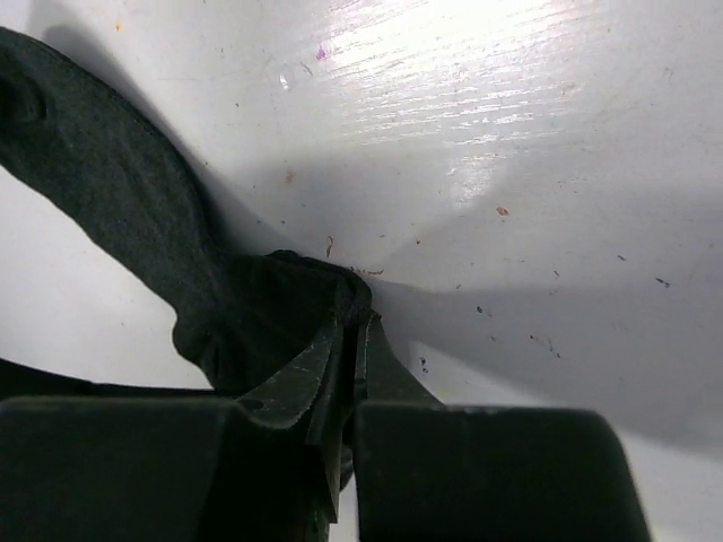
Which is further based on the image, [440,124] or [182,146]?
[182,146]

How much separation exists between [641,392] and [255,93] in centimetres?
14.0

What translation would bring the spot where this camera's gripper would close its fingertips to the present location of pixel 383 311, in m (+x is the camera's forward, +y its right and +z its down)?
(0.000, 0.010, -0.004)

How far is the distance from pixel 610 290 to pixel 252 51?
121mm

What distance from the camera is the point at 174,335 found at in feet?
0.73

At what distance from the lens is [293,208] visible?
0.15 metres

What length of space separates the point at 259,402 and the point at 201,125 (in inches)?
4.79

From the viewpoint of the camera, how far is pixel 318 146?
136mm

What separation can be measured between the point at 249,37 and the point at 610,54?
0.327 feet

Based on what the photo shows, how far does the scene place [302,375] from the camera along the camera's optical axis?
9.1cm

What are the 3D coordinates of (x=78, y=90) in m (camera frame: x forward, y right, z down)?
(0.179, -0.119, -0.072)

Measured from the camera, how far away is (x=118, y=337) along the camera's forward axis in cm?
29.3

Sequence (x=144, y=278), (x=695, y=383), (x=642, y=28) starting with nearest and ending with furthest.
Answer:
1. (x=642, y=28)
2. (x=695, y=383)
3. (x=144, y=278)

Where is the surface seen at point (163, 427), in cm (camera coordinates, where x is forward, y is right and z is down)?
(3.2, -1.5, 1.2)

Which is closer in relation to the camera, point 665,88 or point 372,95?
point 665,88

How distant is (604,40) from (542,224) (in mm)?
41

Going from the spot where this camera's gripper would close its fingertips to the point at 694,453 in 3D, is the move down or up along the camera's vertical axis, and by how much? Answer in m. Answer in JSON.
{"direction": "down", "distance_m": 0.028}

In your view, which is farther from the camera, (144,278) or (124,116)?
(144,278)

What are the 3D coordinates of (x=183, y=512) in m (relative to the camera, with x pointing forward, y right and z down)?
(0.029, -0.012, 0.016)

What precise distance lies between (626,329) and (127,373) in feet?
1.05

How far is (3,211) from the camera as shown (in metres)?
0.31

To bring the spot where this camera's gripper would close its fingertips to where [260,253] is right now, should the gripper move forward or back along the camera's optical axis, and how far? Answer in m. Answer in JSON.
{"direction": "forward", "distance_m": 0.024}

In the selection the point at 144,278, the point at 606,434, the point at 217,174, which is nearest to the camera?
the point at 606,434

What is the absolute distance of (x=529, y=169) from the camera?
0.10 metres

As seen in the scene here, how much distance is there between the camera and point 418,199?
124mm

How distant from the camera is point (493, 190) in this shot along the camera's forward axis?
11.2 cm

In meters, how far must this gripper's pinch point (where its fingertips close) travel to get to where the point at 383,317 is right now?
0.01
